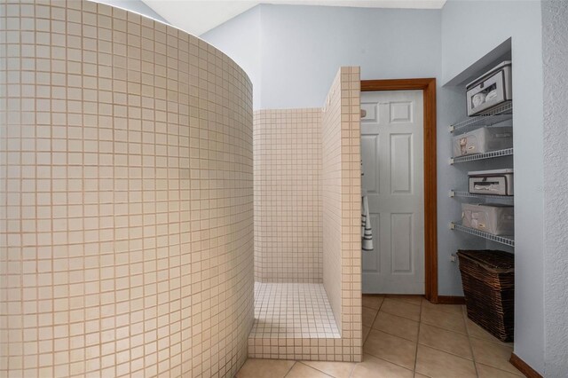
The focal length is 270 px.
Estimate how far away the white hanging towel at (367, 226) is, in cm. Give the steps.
Edges: (364, 194), (367, 251)
True size ≈ 38.4 cm
Apparent size = √((367 - 364)² + (251 - 194)²) = 57 px
Distance = focal length · true size / apparent size = 270 · 38.4 / 57 = 181.9 cm
